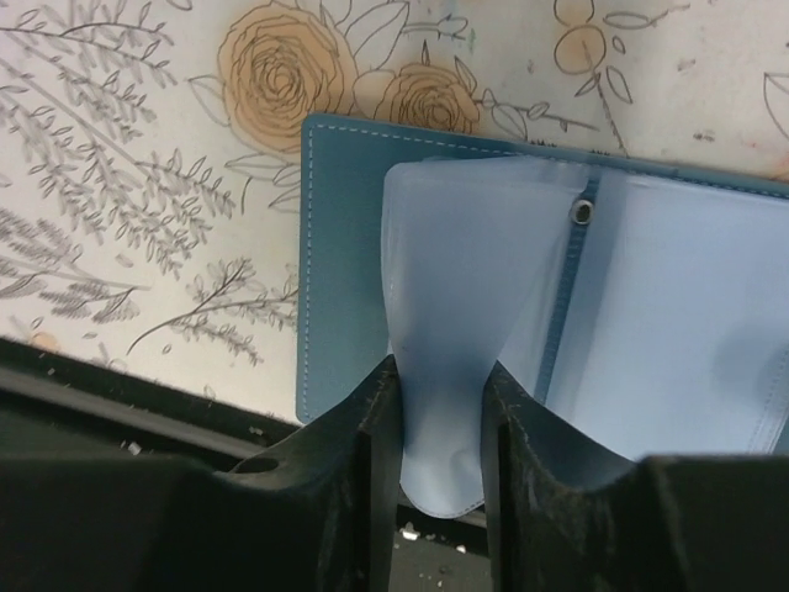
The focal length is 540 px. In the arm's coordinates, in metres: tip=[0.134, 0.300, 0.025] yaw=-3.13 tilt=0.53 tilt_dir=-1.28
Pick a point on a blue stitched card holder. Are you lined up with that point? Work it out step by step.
Blue stitched card holder: at (694, 246)
Spot straight below the gripper: (441, 367)
Error right in the image ~ 0.064 m
Error up in the image ~ 0.034 m
Image right, in the arm's axes = (cos(yaw), sin(yaw)) = (cos(-3.13), sin(-3.13)) = (-1.000, -0.012)
Image up, in the arm's axes = (-sin(yaw), cos(yaw)) = (0.012, -1.000)
Move = error right * image right + error up * image up = 0.064 * (-1.000, -0.012) + 0.034 * (0.012, -1.000) = (-0.064, -0.035) m
Goal = tip + move = (0.134, 0.300) + (-0.064, -0.035) = (0.070, 0.265) m
Distance to move = sqrt((-0.064)**2 + (-0.035)**2) = 0.073 m
Lined up (within 0.02 m)? 0.073 >= 0.02, so no
